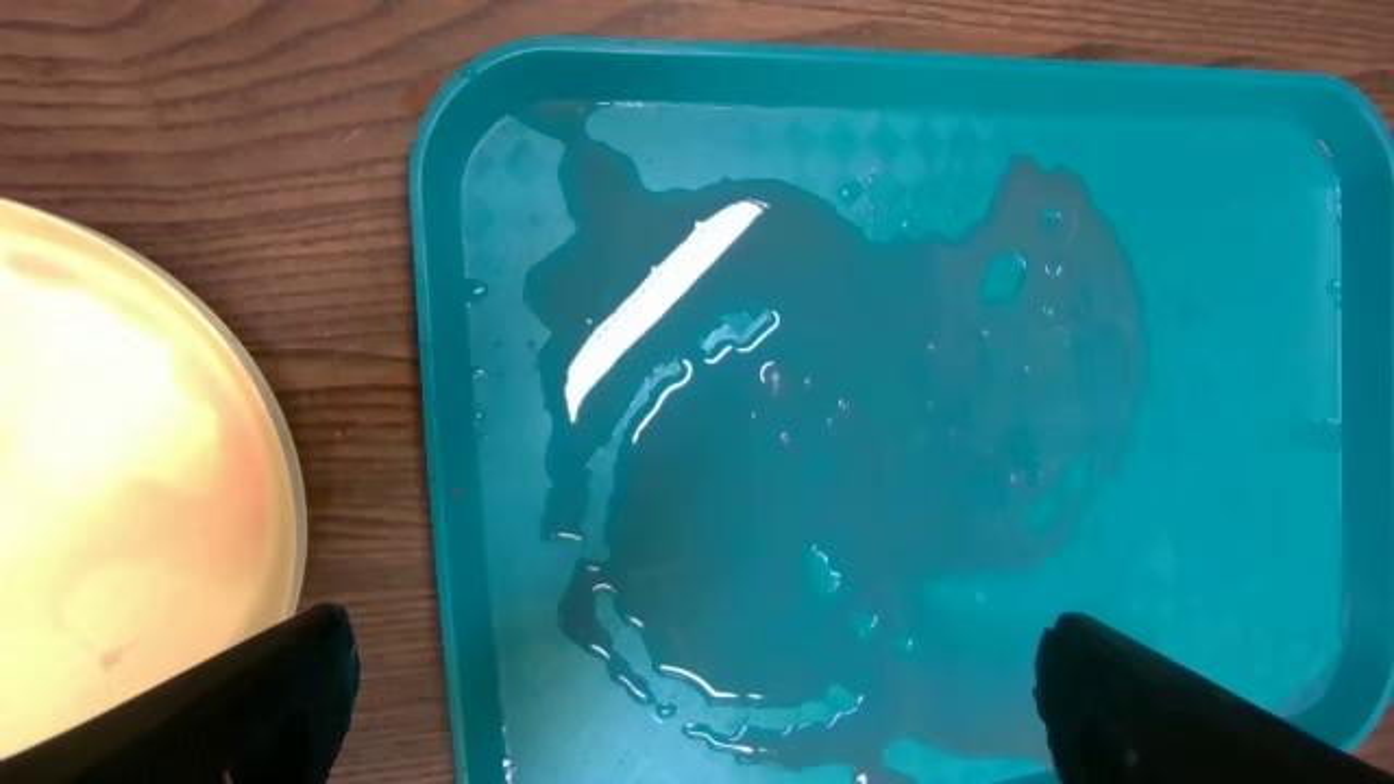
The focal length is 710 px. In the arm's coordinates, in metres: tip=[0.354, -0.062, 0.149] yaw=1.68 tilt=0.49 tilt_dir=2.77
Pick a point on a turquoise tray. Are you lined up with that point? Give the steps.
Turquoise tray: at (907, 329)
Where the gripper would land: (590, 480)
Error right in the picture ~ 0.120 m
Error up in the picture ~ 0.054 m
Picture right, in the arm's axes = (cos(yaw), sin(yaw)) = (cos(1.68), sin(1.68)) = (-0.109, 0.994)
Picture up, in the arm's axes = (-sin(yaw), cos(yaw)) = (-0.994, -0.109)
Move = error right * picture right + error up * picture up = 0.120 * (-0.109, 0.994) + 0.054 * (-0.994, -0.109) = (-0.067, 0.113) m
Target = tip + move = (0.354, -0.062) + (-0.067, 0.113) = (0.287, 0.051) m
Length of the move = sqrt((-0.067)**2 + 0.113**2) = 0.131 m
Lined up (within 0.02 m)? 0.131 >= 0.02, so no
